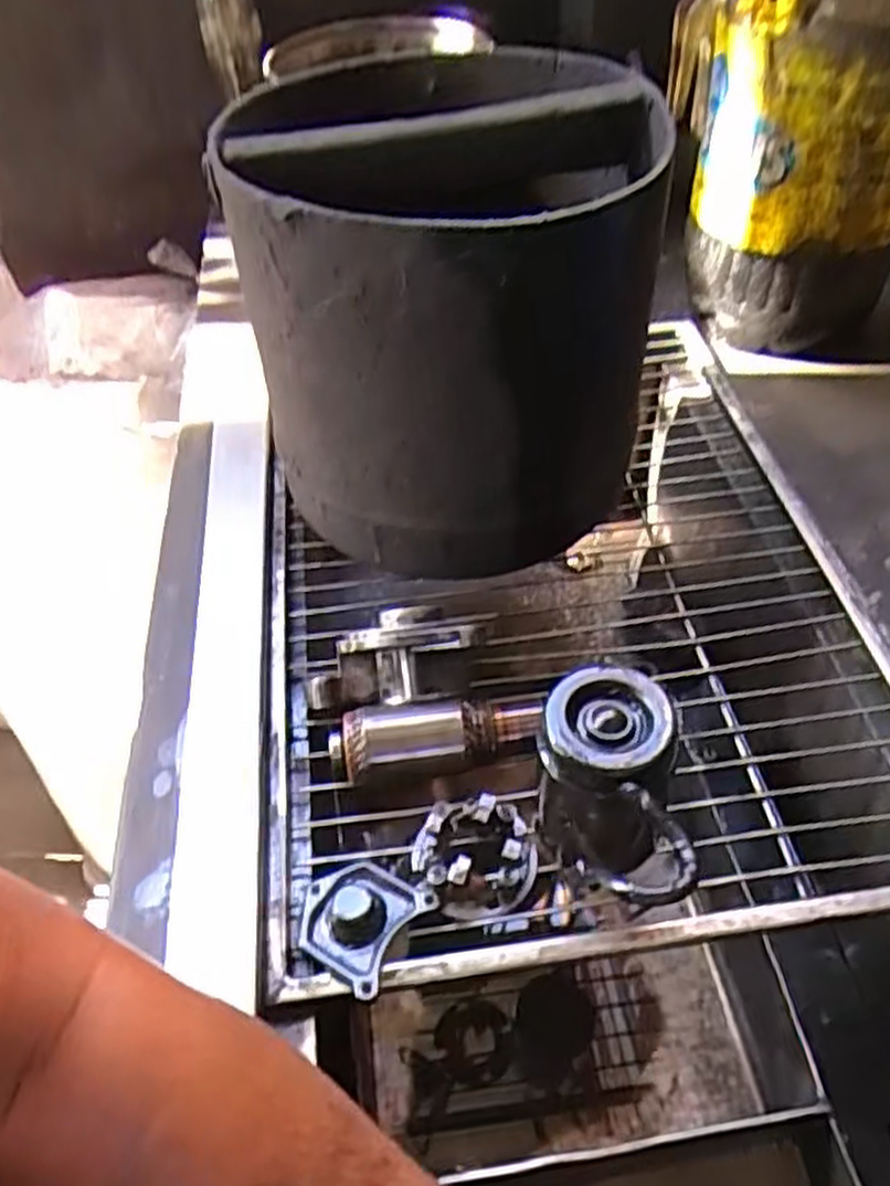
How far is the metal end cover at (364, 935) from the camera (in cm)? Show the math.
Opposite edges: (432, 889), (356, 999)
True size ~ 7.6 cm
Apparent size = sqrt((432 - 356)**2 + (999 - 889)**2) = 134 px
Focal length ~ 850 px
Distance from the camera = focal length * true size / apparent size = 850 * 7.6 / 134 = 48.2 cm
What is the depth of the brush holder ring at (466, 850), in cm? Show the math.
Opposite edges: (409, 858), (539, 858)
True size ~ 7.6 cm
Apparent size = 539 - 409 = 130 px
Distance from the camera = focal length * true size / apparent size = 850 * 7.6 / 130 = 49.7 cm
